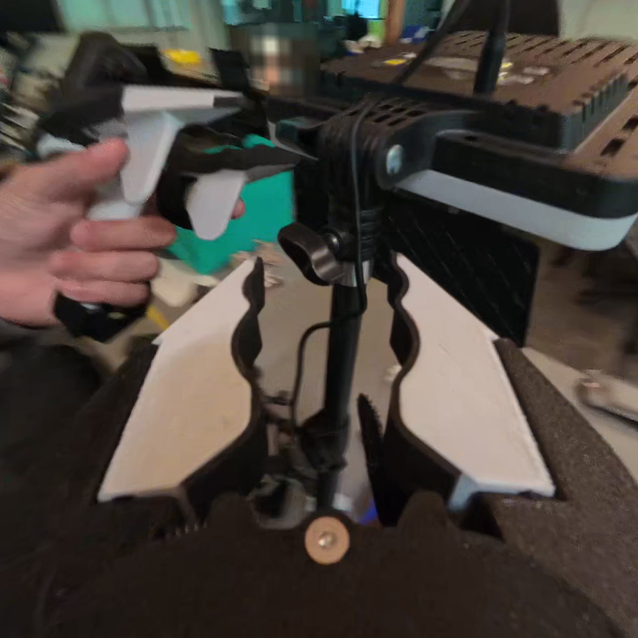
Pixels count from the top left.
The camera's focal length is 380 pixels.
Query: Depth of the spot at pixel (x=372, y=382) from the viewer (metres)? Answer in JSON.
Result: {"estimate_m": 0.914}
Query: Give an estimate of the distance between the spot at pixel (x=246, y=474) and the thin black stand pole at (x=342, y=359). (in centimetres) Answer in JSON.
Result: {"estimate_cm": 18.0}
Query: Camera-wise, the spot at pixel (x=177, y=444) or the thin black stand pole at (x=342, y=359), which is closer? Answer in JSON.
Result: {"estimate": "spot at pixel (x=177, y=444)"}
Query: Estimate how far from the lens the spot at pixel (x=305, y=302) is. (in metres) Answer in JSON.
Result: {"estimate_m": 1.136}
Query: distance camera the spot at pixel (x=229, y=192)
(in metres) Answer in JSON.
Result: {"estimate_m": 0.240}
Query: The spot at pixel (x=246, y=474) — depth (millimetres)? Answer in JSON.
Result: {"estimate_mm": 75}
